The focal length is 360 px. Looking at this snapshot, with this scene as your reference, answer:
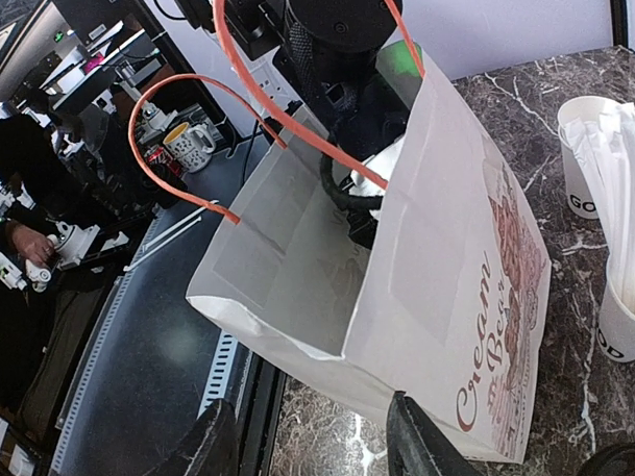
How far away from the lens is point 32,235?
2.690ft

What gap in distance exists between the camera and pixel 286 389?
1.321ft

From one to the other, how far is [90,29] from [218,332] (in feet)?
2.802

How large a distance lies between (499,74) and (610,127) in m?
0.566

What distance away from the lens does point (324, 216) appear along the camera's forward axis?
271 millimetres

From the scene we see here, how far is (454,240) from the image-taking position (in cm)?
15.7

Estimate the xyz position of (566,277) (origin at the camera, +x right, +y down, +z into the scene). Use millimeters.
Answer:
(275, 44, 327)

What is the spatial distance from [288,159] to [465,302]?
16.0cm

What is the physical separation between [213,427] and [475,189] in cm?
17.6

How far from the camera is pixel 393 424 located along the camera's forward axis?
91 millimetres

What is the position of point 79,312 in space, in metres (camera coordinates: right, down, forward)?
(-0.613, 0.196, 0.770)

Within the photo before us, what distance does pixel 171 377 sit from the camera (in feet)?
1.601

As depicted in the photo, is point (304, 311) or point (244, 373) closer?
point (304, 311)

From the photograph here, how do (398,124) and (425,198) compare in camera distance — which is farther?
(398,124)

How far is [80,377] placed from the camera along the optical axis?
23.42 inches

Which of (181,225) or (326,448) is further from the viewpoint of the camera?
(181,225)

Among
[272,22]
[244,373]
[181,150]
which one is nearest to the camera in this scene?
[272,22]

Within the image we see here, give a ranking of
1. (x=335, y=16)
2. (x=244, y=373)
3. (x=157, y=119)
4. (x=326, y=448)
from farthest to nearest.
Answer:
(x=157, y=119), (x=244, y=373), (x=326, y=448), (x=335, y=16)

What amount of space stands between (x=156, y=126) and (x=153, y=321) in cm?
100.9

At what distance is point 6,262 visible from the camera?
72.3 cm

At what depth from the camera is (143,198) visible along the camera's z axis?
2.908 feet

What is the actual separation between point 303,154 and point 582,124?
0.656 ft

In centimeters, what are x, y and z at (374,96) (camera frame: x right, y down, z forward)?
(3.7, -9.0, 21.4)
